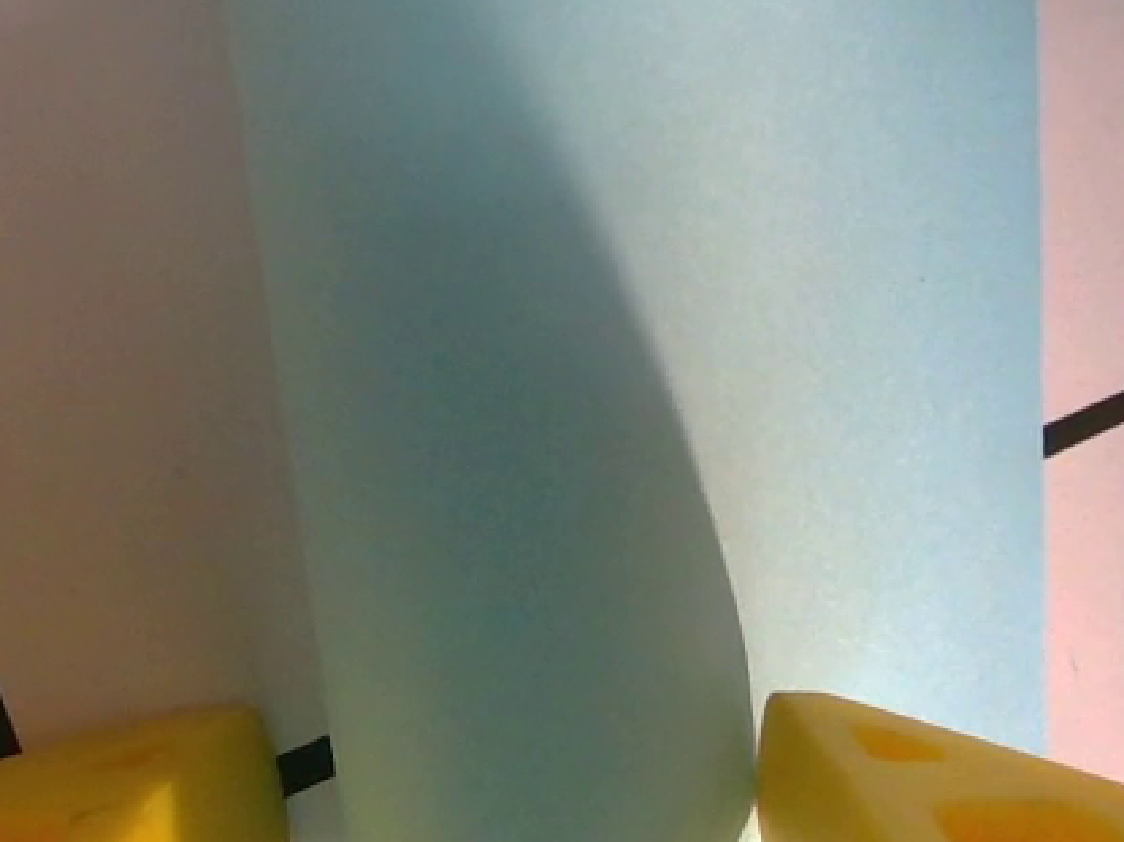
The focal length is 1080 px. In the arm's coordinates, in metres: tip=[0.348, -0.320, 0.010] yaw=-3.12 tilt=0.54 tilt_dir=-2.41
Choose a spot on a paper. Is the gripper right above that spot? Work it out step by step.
Paper: at (654, 236)
Going straight down, the gripper lands at: (483, 727)
Offset right in the picture ~ 0.017 m
Offset up in the picture ~ 0.044 m
Picture right, in the arm's axes = (cos(yaw), sin(yaw)) = (cos(-3.12), sin(-3.12)) = (-1.000, -0.022)
Picture up, in the arm's axes = (-sin(yaw), cos(yaw)) = (0.022, -1.000)
Move = offset right * picture right + offset up * picture up = 0.017 * (-1.000, -0.022) + 0.044 * (0.022, -1.000) = (-0.016, -0.044) m
Goal = tip + move = (0.348, -0.320) + (-0.016, -0.044) = (0.332, -0.364) m
Length of the move = sqrt((-0.016)**2 + (-0.044)**2) = 0.047 m
Lined up (within 0.02 m)? 0.047 >= 0.02, so no
